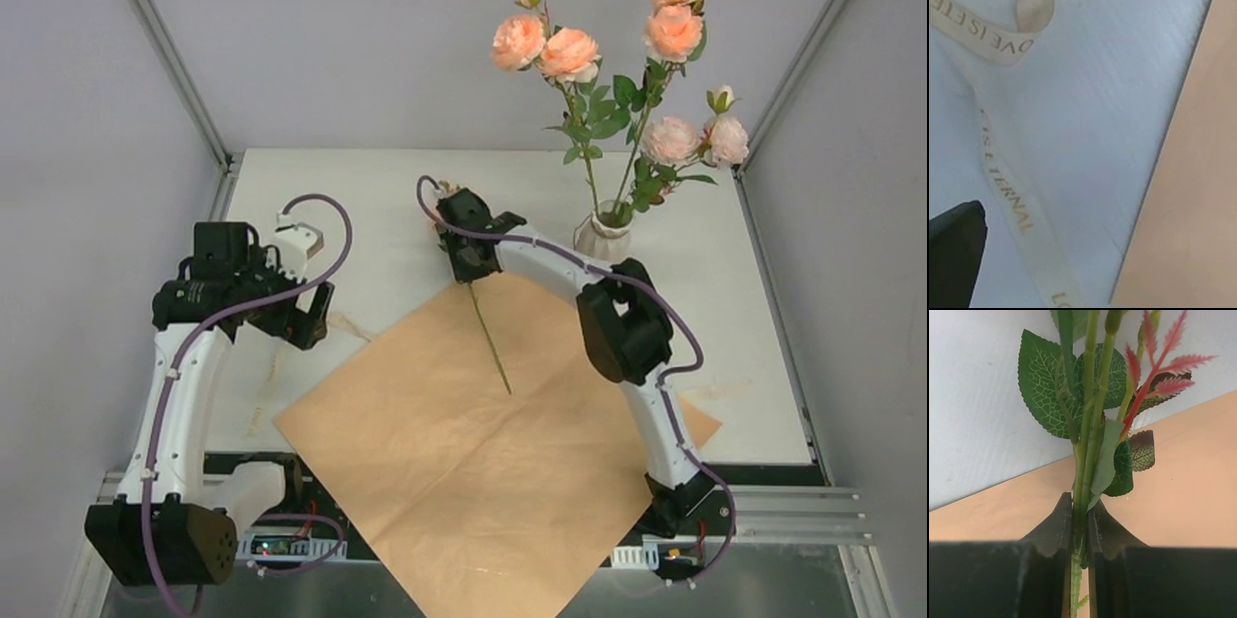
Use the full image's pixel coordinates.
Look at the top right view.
Comparing how far point 937,43 and point 941,261 are from the camera, the farther is point 937,43.
Seen from the camera, point 1182,83 lies at a depth of 30.8 centimeters.
The ribbon @ 1000,38 is at a depth of 30.0 centimeters.
The estimated depth of point 1071,217 from the camera is 33.5 centimeters.
